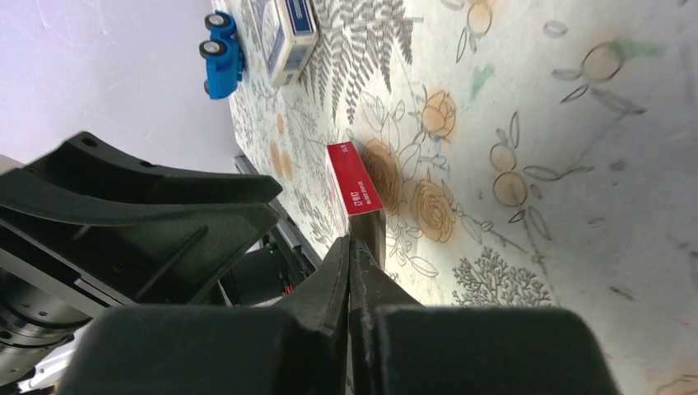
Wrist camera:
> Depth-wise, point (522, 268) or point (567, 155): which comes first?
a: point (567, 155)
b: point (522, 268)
a
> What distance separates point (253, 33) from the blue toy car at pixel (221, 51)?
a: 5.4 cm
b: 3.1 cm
a
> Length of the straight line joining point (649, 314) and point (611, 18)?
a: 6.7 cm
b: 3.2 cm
a
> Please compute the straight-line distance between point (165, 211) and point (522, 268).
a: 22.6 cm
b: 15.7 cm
b
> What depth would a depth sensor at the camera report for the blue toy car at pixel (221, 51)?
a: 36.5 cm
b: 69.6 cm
a
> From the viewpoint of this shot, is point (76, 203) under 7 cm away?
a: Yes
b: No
b
